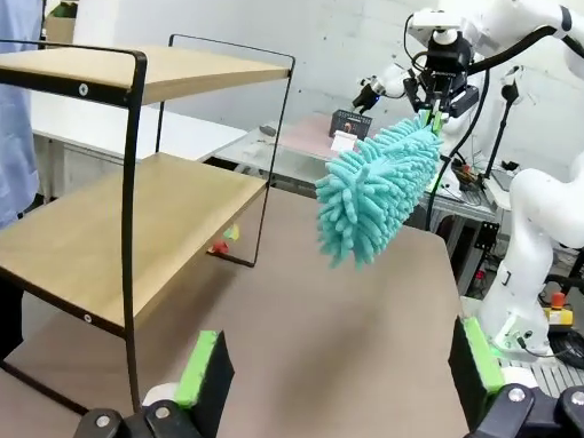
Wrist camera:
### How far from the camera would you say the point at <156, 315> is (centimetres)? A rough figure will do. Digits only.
54

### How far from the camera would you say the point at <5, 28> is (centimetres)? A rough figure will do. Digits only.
53

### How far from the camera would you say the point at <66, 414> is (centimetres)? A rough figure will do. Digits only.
36

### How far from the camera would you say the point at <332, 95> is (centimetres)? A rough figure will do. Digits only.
325

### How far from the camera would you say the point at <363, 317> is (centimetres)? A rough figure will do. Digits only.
63

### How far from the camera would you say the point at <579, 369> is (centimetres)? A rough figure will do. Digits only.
78

